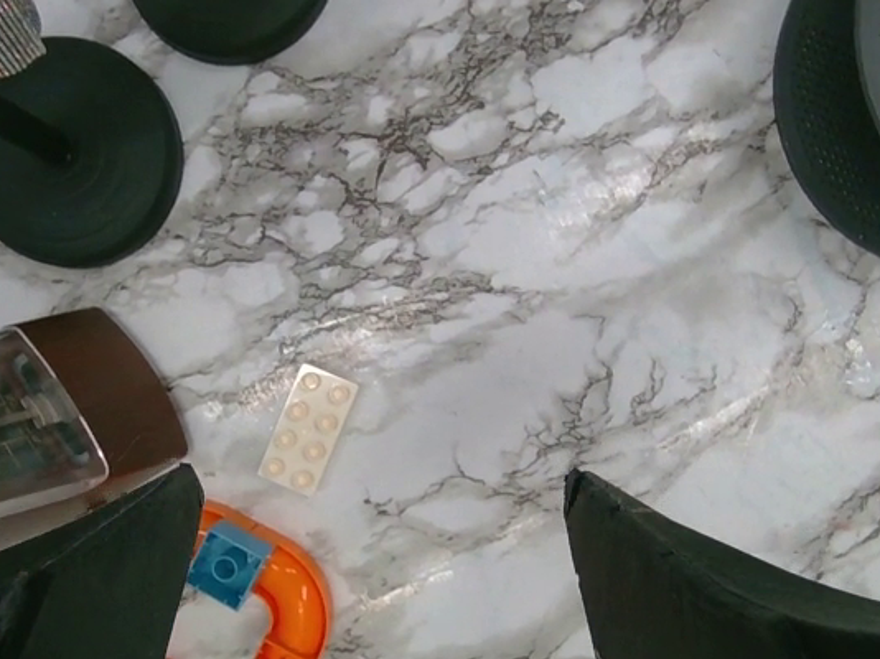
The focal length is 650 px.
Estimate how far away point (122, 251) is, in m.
0.335
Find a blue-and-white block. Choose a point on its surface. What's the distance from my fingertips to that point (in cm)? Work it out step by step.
Where the fingertips would meet: at (380, 484), depth ≈ 14.9 cm
Blue-and-white block: at (229, 560), depth ≈ 32.3 cm
Ahead = object depth − fingertip depth = 32.3 − 14.9 = 17.4 cm
Right of the fingertips ≈ -8.3 cm
Down from the fingertips ≈ 6.0 cm
Straight-line distance = √(ahead² + right² + down²) = √(17.4² + (-8.3)² + 6.0²) = 20.2 cm
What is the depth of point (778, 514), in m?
0.346
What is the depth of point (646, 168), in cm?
33.2
